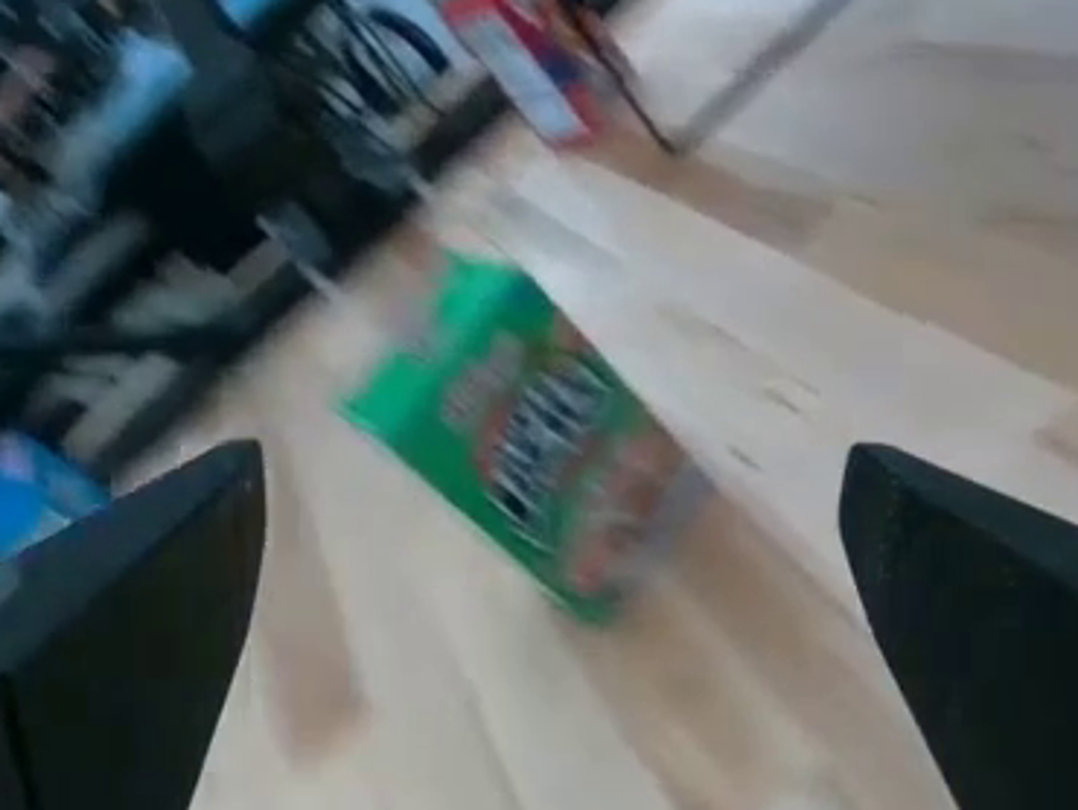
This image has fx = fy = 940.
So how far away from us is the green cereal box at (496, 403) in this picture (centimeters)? The green cereal box at (496, 403) sits about 30.7 centimeters away.
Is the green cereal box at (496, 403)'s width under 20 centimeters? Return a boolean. True
